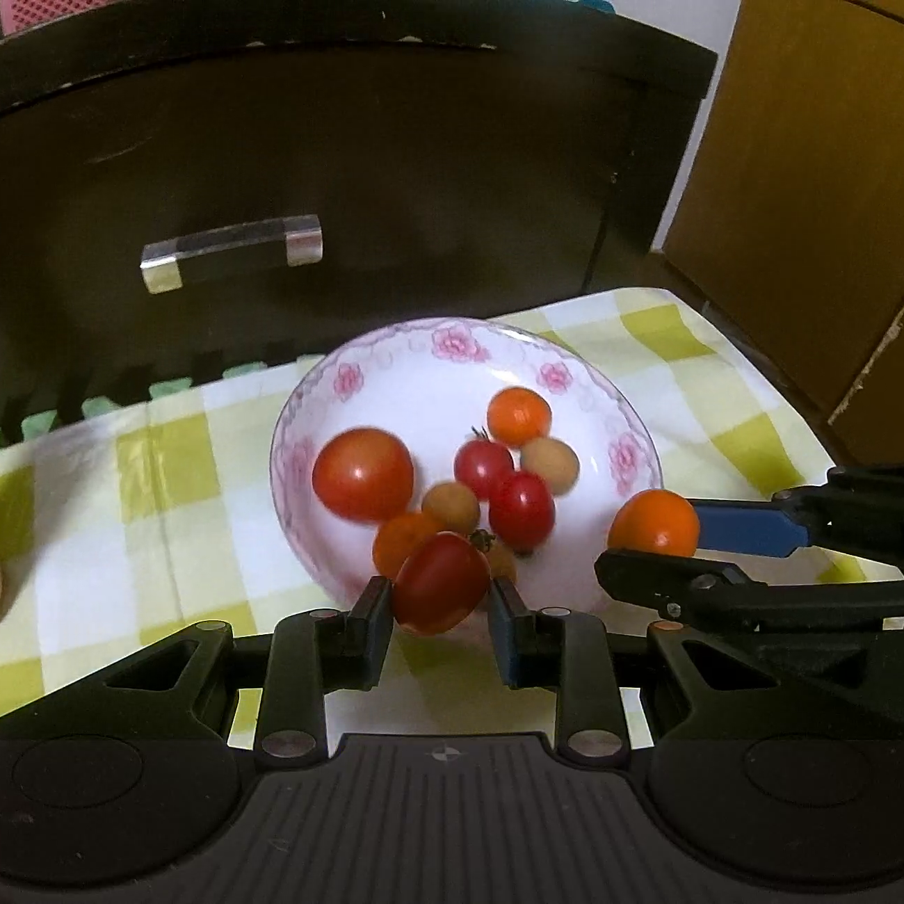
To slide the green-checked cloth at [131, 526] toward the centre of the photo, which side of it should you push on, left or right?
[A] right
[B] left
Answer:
B
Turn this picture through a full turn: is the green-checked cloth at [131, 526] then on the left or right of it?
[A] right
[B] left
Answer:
B
